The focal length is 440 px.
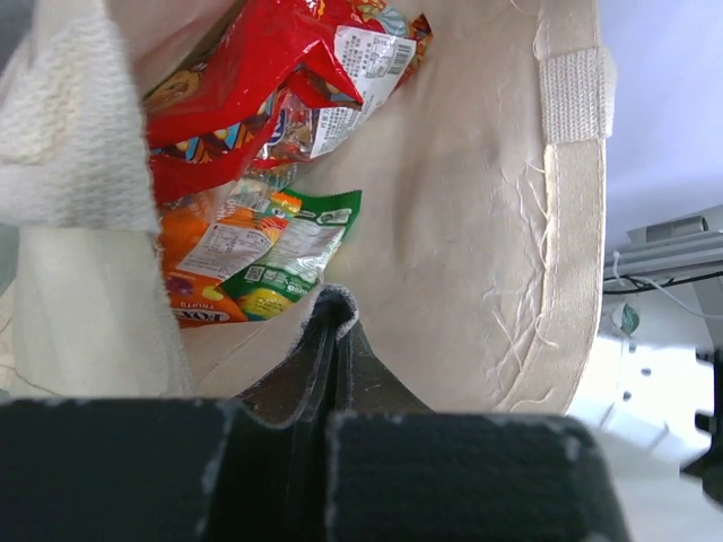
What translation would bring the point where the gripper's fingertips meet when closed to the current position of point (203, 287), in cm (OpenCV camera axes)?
(-9.9, -0.9, 14.8)

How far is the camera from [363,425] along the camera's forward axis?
0.108 feet

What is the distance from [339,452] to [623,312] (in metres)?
0.723

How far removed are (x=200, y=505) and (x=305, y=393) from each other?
0.052 metres

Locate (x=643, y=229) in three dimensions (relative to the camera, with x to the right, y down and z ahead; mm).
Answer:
(369, -57, 571)

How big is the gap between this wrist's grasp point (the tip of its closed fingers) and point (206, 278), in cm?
17.9

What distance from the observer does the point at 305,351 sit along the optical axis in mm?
108

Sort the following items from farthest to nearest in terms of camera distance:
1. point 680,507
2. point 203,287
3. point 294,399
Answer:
point 680,507 > point 203,287 > point 294,399

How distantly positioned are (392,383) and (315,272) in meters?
0.229

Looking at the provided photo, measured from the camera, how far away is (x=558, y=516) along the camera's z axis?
0.029m

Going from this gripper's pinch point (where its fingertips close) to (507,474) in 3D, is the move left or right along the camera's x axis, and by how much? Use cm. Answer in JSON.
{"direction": "right", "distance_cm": 1.6}

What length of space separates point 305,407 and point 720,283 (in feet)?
2.163

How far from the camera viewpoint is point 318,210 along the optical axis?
34.0 centimetres

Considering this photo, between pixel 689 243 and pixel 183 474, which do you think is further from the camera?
pixel 689 243

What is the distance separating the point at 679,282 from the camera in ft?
1.764

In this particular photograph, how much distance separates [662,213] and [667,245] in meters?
0.041

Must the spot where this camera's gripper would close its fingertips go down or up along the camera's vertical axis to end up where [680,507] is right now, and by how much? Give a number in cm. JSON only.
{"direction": "down", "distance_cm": 54.8}

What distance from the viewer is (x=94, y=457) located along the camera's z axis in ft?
0.103

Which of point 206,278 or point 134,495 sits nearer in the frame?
point 134,495

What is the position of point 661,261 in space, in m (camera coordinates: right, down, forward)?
(0.369, -0.015, 0.536)

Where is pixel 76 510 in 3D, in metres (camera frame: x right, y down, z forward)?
(-0.019, 0.016, 0.029)

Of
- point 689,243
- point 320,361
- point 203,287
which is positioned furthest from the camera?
point 689,243

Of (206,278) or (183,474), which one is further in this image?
(206,278)

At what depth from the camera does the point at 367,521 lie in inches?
1.14

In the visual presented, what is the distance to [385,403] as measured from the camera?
0.078 metres

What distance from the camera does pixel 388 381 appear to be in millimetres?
91
